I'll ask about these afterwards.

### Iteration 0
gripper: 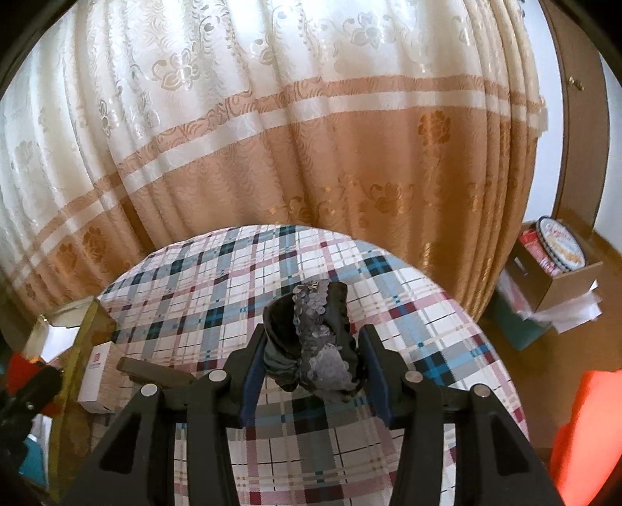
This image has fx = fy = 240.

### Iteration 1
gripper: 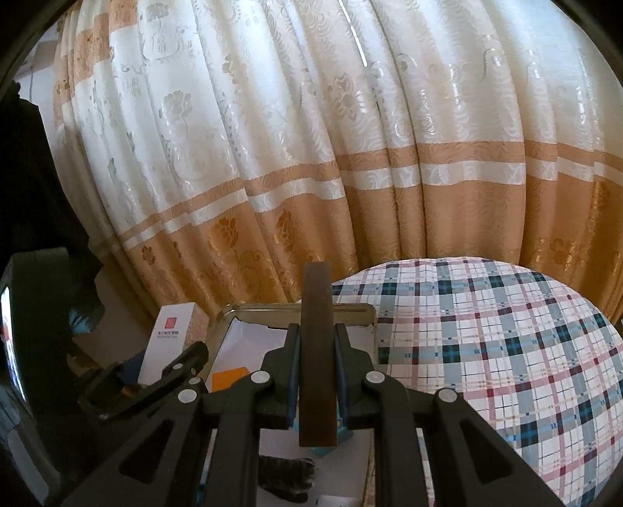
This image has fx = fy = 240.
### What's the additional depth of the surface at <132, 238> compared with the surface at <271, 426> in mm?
602 mm behind.

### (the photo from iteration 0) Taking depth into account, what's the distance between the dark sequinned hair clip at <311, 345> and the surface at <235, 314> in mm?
The distance is about 136 mm.

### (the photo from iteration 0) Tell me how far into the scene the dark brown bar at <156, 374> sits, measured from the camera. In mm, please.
Roughly 147 mm.

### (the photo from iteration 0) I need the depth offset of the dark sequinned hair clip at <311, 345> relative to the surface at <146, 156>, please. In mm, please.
-194 mm, approximately.

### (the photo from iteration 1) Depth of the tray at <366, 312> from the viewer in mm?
I'd say 263 mm.

